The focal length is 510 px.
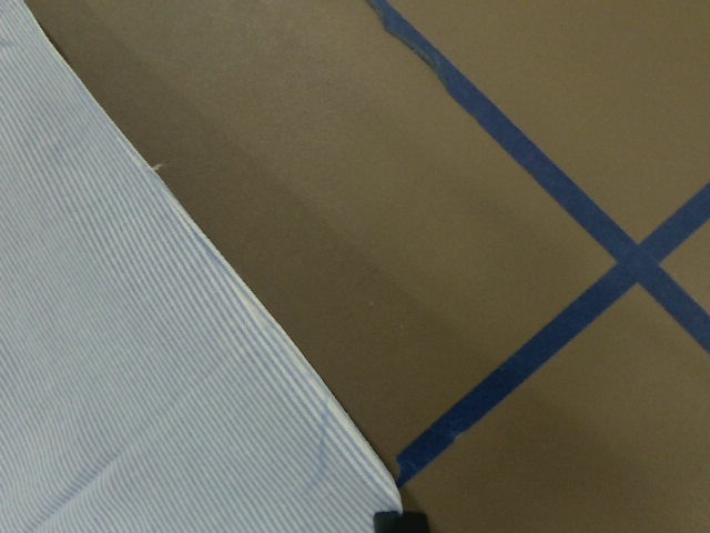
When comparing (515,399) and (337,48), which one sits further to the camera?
(337,48)

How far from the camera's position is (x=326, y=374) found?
208 millimetres

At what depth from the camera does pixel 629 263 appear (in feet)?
0.640

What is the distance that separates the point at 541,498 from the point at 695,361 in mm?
75

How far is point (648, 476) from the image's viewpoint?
18.4 centimetres

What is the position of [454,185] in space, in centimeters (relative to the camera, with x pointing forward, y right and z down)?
(21.0, 4.0, -3.2)

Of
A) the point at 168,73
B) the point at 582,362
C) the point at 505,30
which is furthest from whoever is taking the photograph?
the point at 168,73

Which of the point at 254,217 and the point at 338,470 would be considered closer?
the point at 338,470

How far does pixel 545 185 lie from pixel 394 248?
65 millimetres

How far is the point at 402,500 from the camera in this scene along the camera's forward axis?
196 mm

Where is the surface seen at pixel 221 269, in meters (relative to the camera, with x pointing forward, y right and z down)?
(0.219, -0.058, 0.002)

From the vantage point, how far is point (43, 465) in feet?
0.706

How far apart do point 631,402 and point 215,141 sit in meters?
0.200

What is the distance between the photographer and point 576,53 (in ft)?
0.688

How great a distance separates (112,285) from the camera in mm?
226

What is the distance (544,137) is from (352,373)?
12.3 centimetres

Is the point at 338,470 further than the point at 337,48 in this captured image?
No

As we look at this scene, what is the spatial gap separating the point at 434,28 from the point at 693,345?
16.3 centimetres

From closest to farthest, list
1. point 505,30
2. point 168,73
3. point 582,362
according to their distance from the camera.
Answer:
point 582,362
point 505,30
point 168,73

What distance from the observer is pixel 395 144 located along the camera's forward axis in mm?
217

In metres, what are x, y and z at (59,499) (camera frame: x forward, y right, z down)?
(0.211, -0.123, 0.097)

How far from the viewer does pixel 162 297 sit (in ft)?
0.724

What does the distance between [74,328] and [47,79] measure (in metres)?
0.123
